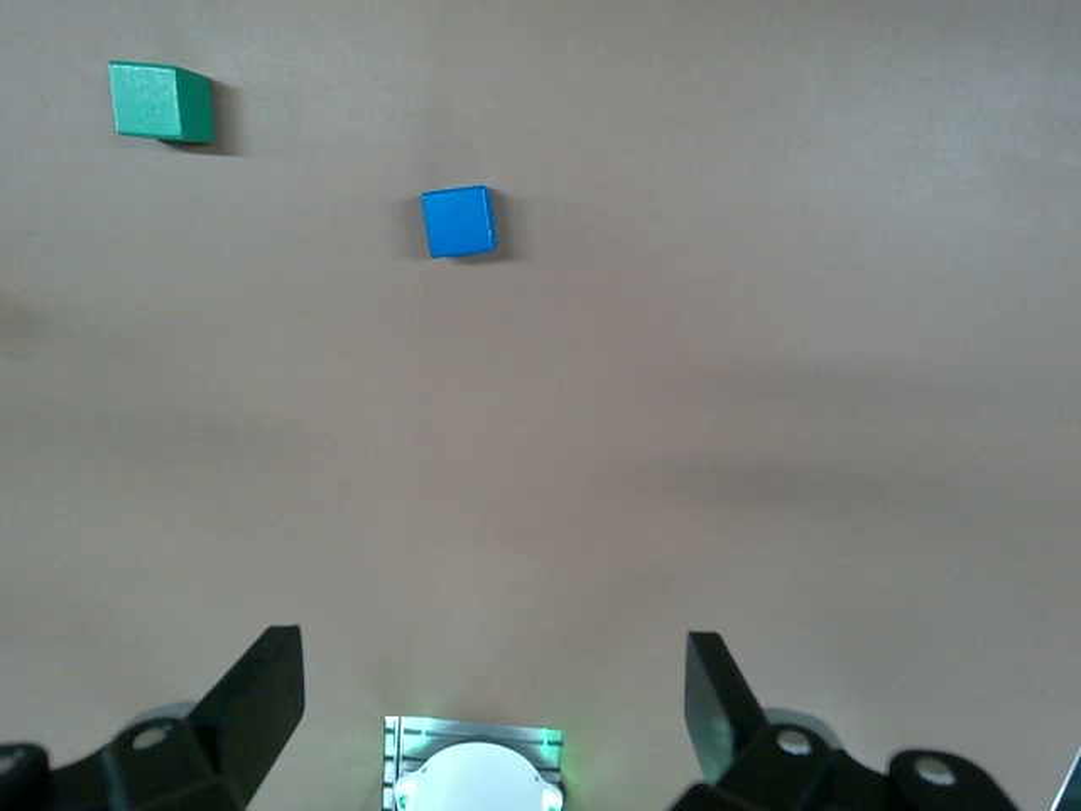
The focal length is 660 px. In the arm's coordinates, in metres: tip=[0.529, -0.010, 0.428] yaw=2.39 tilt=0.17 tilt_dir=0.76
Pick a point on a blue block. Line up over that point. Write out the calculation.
Blue block: pixel (460, 223)
Going straight down, the gripper lands at: (531, 337)
Offset right in the image ≈ -0.051 m
Offset up in the image ≈ 0.099 m
Image right, in the arm's axes = (cos(yaw), sin(yaw)) = (cos(2.39), sin(2.39)) = (-0.731, 0.683)
Image up, in the arm's axes = (-sin(yaw), cos(yaw)) = (-0.683, -0.731)
Move = offset right · image right + offset up · image up = -0.051 · (-0.731, 0.683) + 0.099 · (-0.683, -0.731) = (-0.030, -0.107) m
New position = tip + move = (0.529, -0.010) + (-0.030, -0.107) = (0.499, -0.117) m
Distance to move = √((-0.030)² + (-0.107)²) = 0.111 m
Already lined up (within 0.02 m)? 0.111 ≥ 0.02, so no
